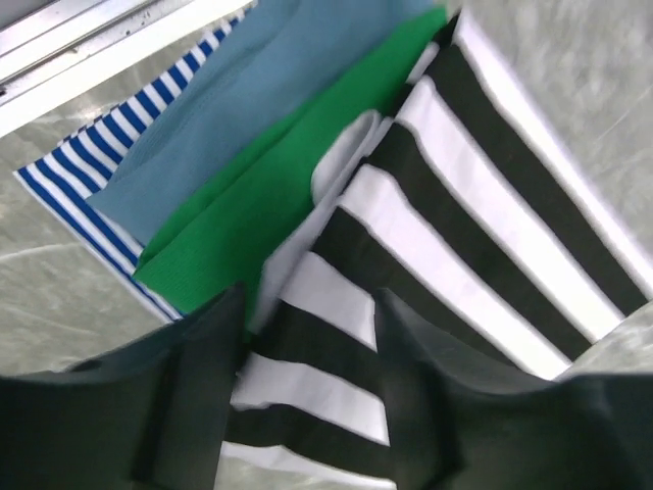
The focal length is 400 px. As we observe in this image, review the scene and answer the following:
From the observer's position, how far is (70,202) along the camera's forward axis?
0.653 feet

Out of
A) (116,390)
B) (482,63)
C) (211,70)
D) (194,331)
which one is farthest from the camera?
(211,70)

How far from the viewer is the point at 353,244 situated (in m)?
0.162

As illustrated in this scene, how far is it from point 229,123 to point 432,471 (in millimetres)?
161

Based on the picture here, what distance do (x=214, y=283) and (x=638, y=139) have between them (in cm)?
31.4

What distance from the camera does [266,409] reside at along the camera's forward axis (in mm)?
164

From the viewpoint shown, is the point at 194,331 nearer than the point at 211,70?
Yes

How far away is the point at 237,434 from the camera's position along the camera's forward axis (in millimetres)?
160

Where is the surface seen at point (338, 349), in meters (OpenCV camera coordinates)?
(0.006, 0.044, 0.172)

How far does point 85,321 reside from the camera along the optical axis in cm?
23.9

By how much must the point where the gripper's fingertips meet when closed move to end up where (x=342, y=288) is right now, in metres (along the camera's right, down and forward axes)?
(0.013, -0.001, 0.015)

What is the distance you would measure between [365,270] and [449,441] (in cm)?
10.8

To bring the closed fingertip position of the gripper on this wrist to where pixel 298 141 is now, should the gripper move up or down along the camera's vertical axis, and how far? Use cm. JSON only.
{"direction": "up", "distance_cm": 6.3}

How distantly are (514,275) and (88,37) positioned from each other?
0.253 m

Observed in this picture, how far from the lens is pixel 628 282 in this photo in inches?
8.44

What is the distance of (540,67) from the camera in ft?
0.840

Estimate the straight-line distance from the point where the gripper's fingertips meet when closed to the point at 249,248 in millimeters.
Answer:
40

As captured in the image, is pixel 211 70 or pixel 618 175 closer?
pixel 211 70

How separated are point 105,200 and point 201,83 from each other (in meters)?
0.072

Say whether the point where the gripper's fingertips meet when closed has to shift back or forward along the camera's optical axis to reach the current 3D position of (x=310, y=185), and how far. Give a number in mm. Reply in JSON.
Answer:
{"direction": "forward", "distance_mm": 27}

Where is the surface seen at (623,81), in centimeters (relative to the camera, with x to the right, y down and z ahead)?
(20.6, -11.5, 27.2)

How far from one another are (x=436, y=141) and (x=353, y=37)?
64 millimetres

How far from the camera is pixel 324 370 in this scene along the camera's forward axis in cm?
17.1

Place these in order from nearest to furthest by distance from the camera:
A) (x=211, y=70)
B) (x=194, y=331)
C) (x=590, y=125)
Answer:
(x=194, y=331) < (x=211, y=70) < (x=590, y=125)

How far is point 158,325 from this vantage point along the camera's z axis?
0.818ft

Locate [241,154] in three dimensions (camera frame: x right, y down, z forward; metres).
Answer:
(-0.036, -0.040, 0.174)

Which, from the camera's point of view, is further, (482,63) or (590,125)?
(590,125)
